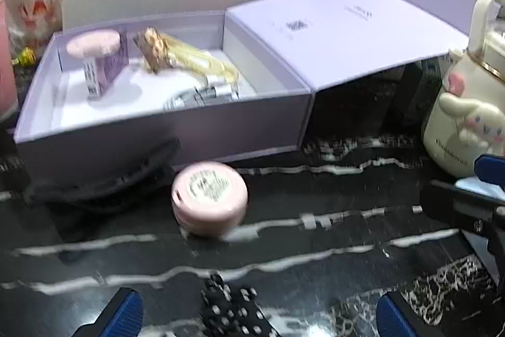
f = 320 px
(1) Looking at the round pink compact @ <207, 193>, how wide is it?
Solution: 1.9 in
